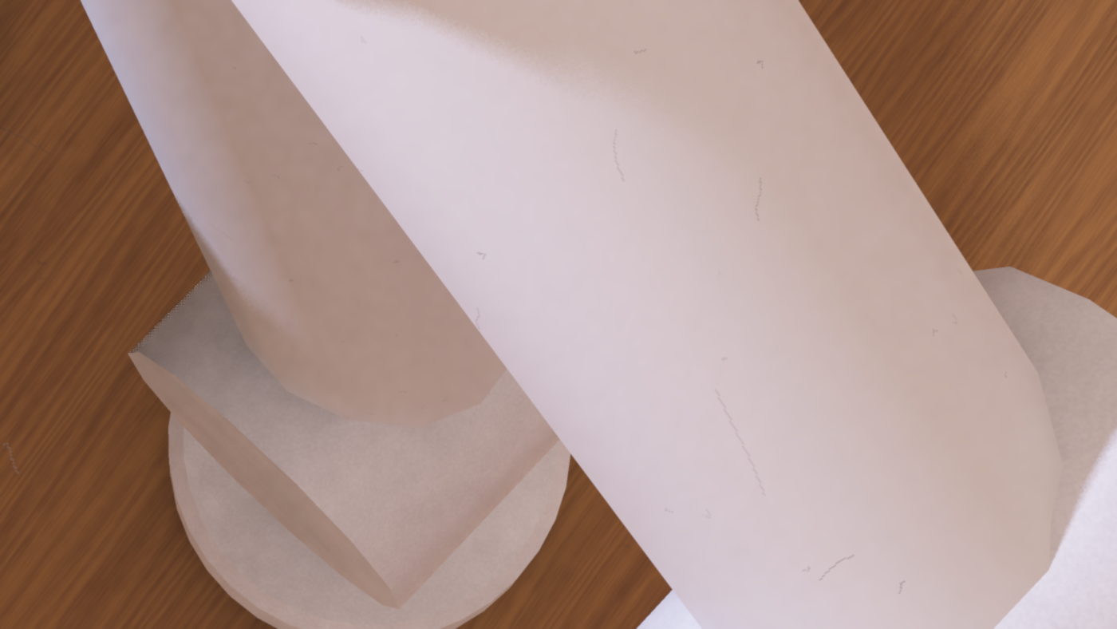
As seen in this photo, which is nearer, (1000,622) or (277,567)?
(1000,622)

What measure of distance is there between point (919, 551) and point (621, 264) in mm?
65

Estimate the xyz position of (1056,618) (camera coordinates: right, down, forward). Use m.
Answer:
(0.072, 0.044, 0.488)

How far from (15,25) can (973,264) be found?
0.922 feet

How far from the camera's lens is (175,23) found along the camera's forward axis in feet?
1.733

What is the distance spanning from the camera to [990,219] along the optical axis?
979 millimetres

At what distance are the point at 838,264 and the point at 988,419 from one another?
0.126 feet

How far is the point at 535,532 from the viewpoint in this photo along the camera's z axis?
91.5cm

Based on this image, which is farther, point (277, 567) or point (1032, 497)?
point (277, 567)

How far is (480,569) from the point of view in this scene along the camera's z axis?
0.910m

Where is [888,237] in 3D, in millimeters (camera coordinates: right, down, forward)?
(45, -11, 468)

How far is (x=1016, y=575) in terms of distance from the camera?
48.7 centimetres

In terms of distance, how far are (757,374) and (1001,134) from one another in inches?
21.13

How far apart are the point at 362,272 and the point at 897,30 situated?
0.385m

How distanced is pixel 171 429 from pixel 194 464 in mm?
12

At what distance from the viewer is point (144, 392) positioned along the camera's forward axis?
945mm

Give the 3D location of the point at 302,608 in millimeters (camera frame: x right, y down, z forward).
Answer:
(-68, 78, 904)

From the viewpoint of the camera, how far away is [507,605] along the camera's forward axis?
0.945 m

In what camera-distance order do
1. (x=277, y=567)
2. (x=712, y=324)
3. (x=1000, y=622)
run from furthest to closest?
1. (x=277, y=567)
2. (x=1000, y=622)
3. (x=712, y=324)

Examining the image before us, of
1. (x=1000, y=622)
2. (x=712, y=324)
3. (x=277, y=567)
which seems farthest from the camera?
(x=277, y=567)

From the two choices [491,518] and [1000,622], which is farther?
[491,518]

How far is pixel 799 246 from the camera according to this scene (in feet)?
1.496

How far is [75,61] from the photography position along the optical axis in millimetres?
961
